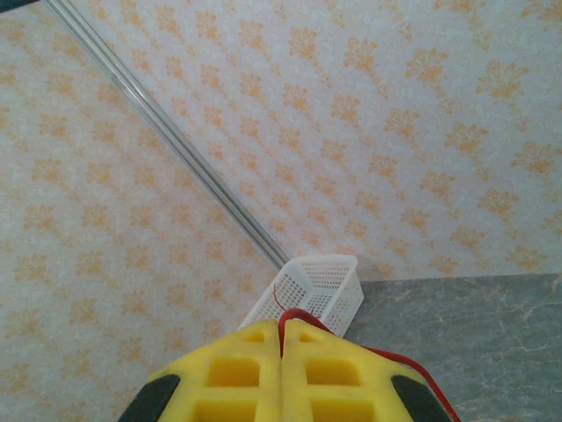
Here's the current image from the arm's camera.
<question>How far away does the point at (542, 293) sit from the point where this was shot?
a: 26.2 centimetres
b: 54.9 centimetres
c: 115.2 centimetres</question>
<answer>b</answer>
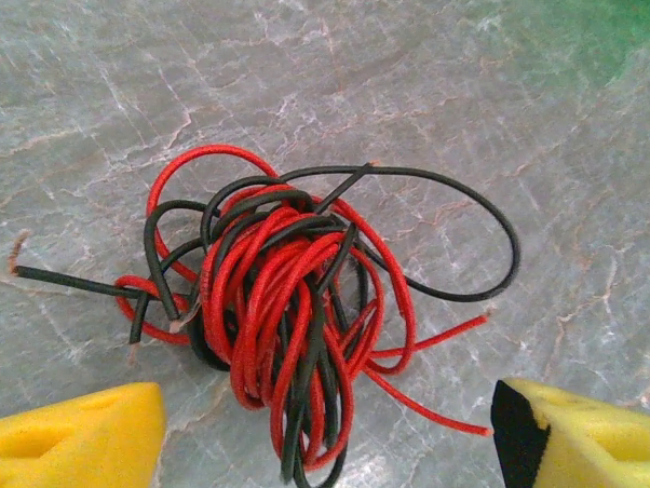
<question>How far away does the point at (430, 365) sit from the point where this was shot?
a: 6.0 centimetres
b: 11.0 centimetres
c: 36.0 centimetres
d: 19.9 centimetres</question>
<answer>d</answer>
